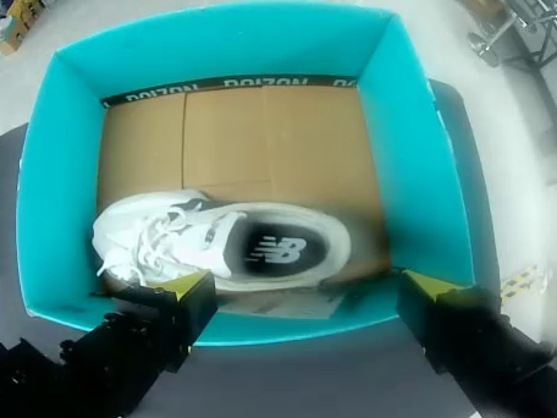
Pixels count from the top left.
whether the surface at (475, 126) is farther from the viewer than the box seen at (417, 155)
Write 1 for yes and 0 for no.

1

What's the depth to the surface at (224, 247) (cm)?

18.2 cm

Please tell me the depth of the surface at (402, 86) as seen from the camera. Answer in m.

0.223 m

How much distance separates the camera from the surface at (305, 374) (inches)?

11.5 in

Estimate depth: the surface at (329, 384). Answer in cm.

28.9 cm

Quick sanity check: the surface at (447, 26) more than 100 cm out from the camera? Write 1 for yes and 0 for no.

1

